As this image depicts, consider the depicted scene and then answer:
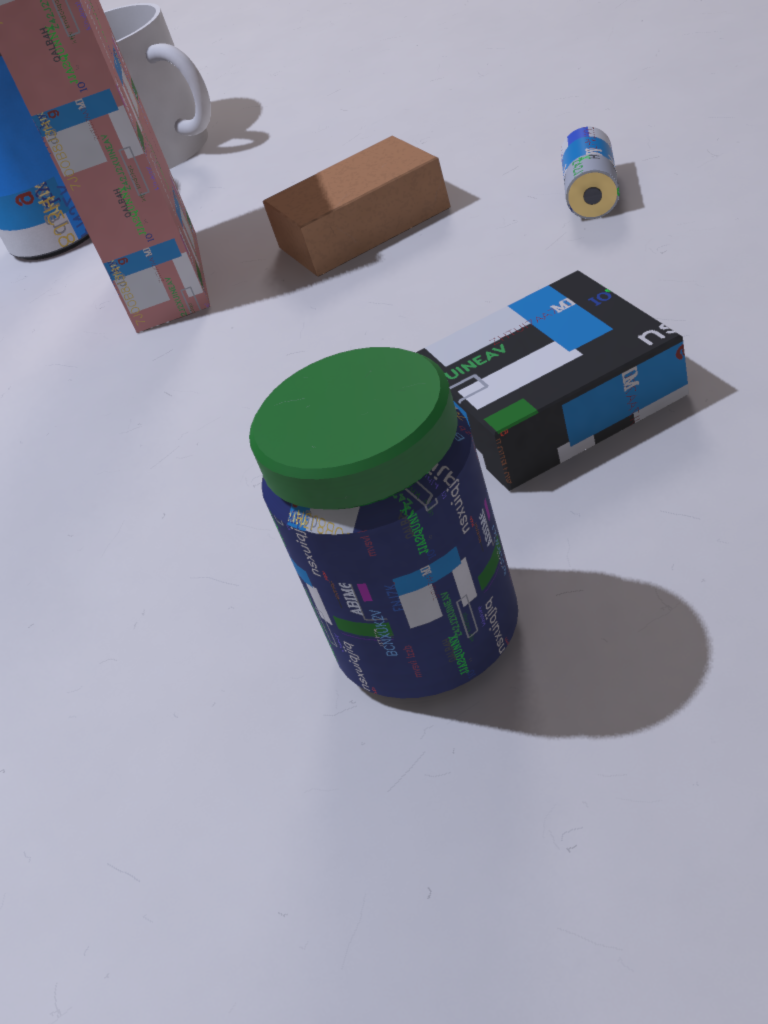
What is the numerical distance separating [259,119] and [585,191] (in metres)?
0.320

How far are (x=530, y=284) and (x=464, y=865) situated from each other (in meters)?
0.300

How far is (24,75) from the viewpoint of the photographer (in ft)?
1.653

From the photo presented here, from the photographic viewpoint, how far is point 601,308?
1.455 ft

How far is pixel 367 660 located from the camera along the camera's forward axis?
13.58 inches

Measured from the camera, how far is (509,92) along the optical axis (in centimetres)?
69.7

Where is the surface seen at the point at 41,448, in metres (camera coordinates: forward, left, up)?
(0.533, 0.163, 0.030)

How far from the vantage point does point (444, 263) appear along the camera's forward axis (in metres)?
0.561

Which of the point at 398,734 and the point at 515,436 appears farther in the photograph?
the point at 515,436

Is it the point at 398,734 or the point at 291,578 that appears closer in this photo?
the point at 398,734

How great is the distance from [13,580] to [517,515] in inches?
8.27

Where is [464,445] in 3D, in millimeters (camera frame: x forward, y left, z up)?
(318, -23, 19)

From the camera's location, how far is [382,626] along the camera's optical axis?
1.085 feet

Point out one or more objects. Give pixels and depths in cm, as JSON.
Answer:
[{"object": "box", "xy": [558, 375], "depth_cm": 41.8}]

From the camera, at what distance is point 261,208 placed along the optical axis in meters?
0.667

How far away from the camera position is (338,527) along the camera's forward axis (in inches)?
12.08

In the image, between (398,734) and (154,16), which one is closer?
(398,734)

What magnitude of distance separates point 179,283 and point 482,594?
0.312 metres
